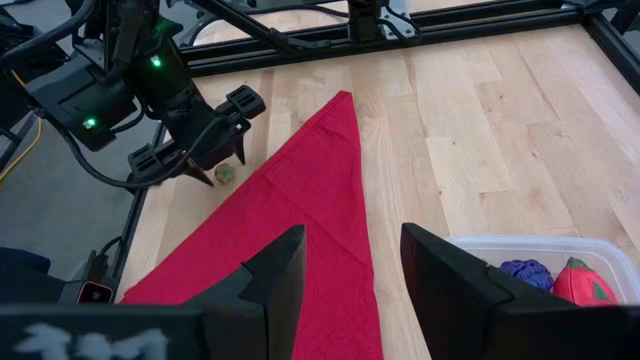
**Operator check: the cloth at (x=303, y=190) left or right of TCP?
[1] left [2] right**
1

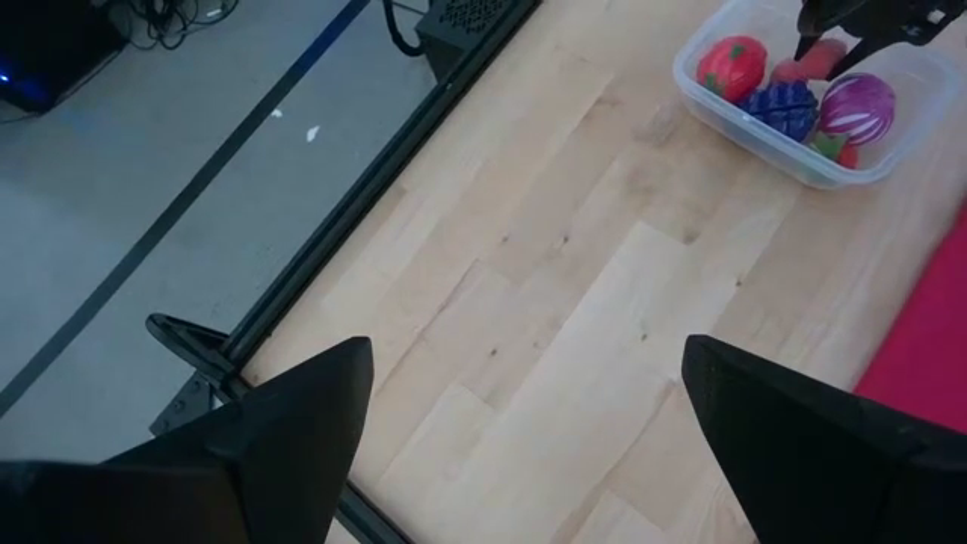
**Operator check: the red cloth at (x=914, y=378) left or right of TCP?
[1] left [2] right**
2

